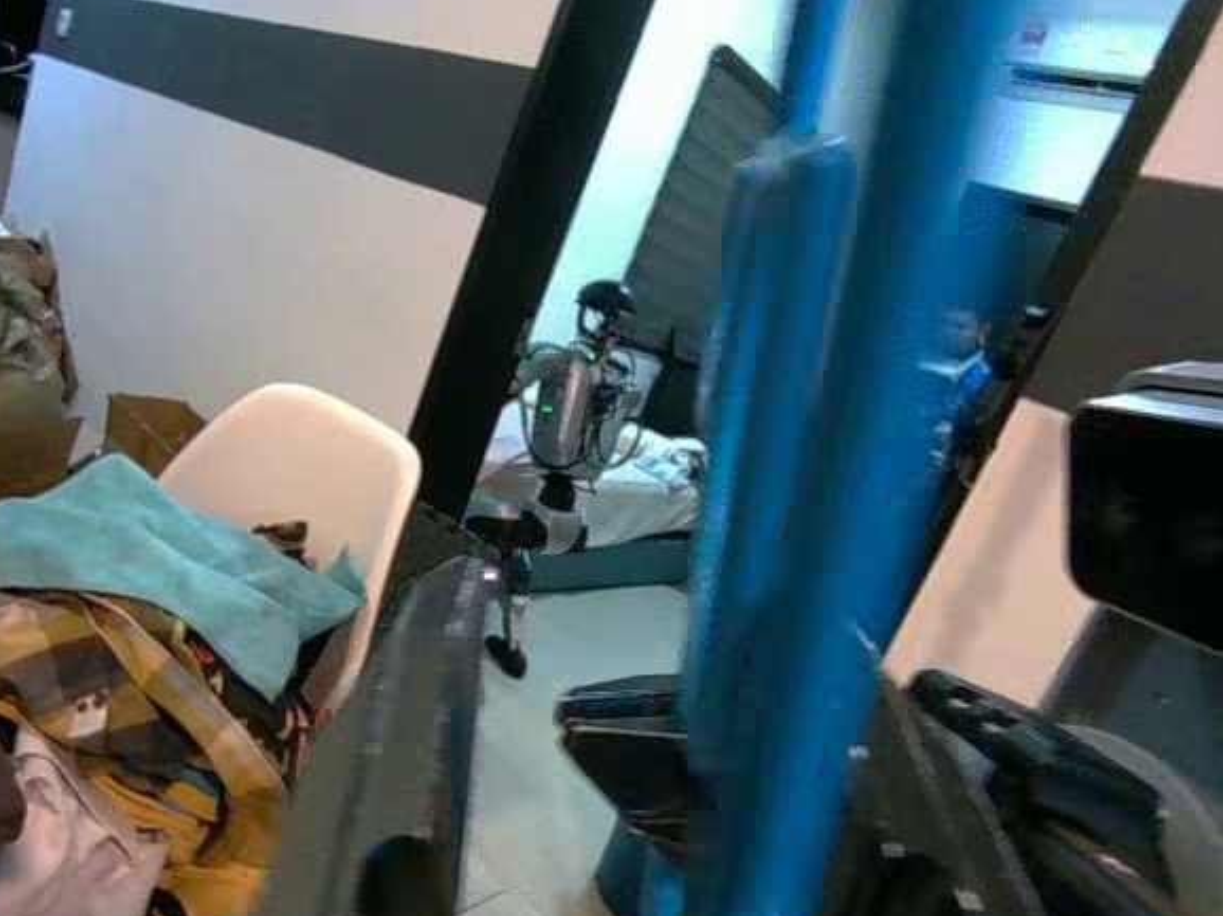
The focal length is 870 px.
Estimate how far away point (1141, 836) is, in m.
0.135
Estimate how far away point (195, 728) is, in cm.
64.9
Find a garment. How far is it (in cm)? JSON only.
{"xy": [108, 534], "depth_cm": 70.3}
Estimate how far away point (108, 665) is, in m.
0.642
